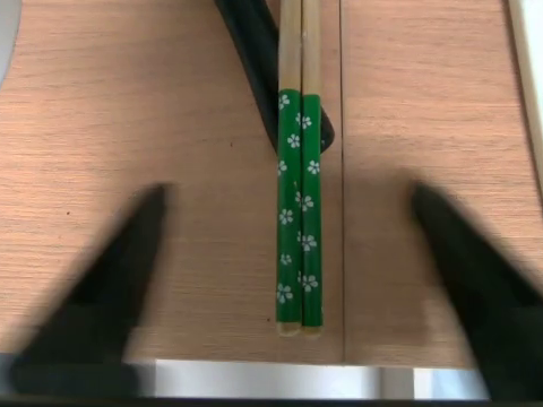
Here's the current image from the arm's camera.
### Estimate the distance between the camera and point (265, 322). Report lengths in cm.
13.5

### Between point (210, 283) and the wooden counter @ (130, 147), what's the distance? Report lengths in cm.
6.3

### the depth at point (412, 367)? Report lengths in cm.
13.2

### Camera distance of the wooden counter @ (130, 147)? Report lengths in cm.
14.8

### Camera-to-point (210, 283) range? Report lengths in cm.
13.9

### Under 33 cm from the camera, point (330, 327)?
Yes

### What distance separates point (326, 204) from point (485, 192)? Report lengths in cm.
6.0

### Distance of point (485, 192) from the lens? Report lengths in cm.
14.0

